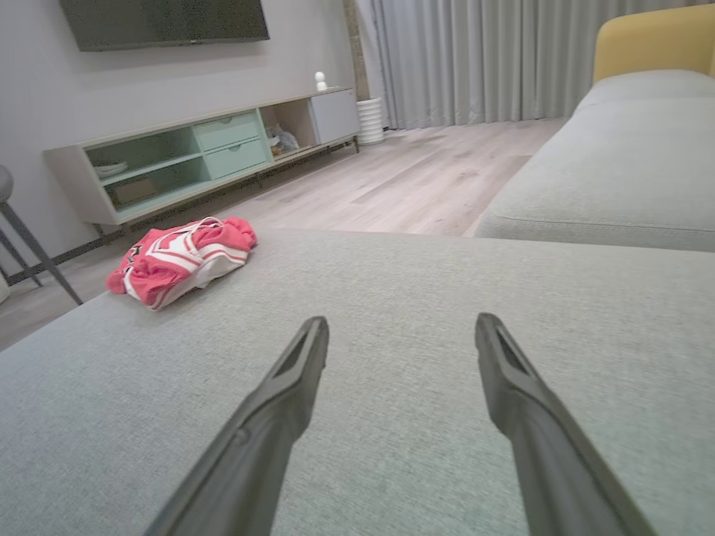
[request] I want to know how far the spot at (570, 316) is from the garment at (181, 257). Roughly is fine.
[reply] 36 cm
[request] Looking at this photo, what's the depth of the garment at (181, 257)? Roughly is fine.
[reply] 39 cm
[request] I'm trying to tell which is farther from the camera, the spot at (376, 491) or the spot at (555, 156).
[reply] the spot at (555, 156)
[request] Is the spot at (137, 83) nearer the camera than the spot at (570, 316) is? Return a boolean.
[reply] false
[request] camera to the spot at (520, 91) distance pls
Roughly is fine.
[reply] 323 cm
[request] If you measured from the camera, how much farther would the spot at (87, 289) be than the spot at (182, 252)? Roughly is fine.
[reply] 116 cm
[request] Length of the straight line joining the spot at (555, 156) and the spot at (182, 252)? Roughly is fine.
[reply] 68 cm
